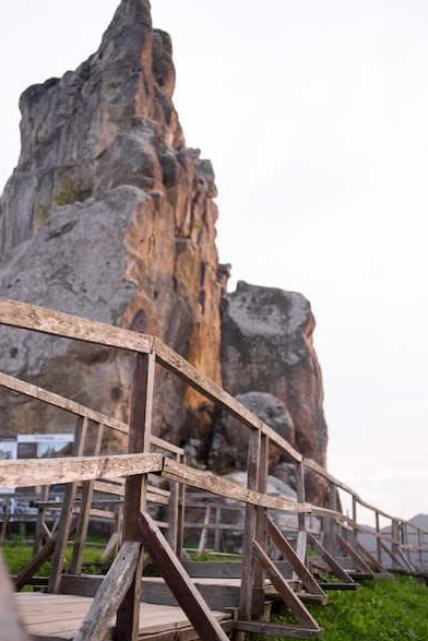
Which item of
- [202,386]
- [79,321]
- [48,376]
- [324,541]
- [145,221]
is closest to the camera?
[79,321]

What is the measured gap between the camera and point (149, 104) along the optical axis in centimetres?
3543

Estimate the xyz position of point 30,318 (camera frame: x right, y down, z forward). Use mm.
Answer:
(-838, -10, 2966)

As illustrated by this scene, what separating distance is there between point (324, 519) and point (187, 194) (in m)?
25.3

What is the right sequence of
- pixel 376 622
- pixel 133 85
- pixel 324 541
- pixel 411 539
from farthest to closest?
pixel 411 539
pixel 133 85
pixel 324 541
pixel 376 622

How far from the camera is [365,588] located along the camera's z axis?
395 inches

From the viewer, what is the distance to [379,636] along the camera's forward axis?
21.9 feet

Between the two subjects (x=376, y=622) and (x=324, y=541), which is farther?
(x=324, y=541)

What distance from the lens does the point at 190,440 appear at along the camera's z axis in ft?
93.8

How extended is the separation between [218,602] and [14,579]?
79.4 inches

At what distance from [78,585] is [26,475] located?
3.39 m

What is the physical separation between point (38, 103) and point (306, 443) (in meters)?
25.5

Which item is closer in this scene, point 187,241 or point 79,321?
point 79,321

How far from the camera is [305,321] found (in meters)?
37.0

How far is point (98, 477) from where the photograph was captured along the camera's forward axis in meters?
3.02

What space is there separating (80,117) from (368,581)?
99.9ft

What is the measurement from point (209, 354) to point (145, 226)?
8.46 meters

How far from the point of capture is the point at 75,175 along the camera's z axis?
33.1 metres

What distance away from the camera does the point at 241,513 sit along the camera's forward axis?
72.3ft

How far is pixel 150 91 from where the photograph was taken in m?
35.6

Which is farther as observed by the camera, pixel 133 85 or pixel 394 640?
pixel 133 85

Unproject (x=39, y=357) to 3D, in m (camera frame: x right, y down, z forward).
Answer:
(-6.44, 1.37, 24.10)

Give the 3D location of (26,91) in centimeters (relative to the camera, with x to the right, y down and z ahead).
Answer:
(-1164, -1426, 4043)
